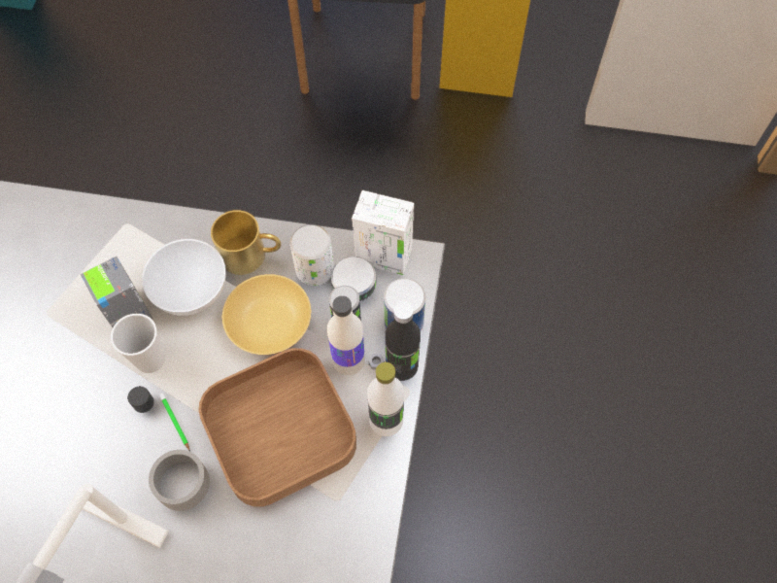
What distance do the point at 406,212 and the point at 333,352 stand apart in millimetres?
278

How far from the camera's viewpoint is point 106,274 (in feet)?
4.876

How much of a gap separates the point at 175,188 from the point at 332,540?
1642 millimetres

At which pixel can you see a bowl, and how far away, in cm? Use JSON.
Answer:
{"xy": [184, 277], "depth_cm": 162.9}

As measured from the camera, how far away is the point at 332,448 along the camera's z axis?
147.6 centimetres

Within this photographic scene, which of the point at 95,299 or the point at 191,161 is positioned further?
the point at 191,161

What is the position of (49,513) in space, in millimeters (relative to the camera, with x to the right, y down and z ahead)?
(-571, 374, 1432)

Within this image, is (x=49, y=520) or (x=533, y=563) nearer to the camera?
(x=49, y=520)

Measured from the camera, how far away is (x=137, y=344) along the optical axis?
5.060ft

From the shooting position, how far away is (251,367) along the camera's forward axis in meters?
1.498

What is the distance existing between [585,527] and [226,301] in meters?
1.226

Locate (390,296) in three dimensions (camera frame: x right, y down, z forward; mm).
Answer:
(4, 9, 1491)

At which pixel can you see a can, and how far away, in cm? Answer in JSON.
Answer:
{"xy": [312, 255], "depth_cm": 153.0}

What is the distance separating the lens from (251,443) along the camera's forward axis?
1.480m

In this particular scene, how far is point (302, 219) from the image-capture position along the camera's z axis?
269.3 centimetres

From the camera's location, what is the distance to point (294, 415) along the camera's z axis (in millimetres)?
1503

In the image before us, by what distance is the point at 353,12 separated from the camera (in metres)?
3.094

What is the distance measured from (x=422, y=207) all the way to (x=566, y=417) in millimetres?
801

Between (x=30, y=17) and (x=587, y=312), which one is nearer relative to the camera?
(x=587, y=312)
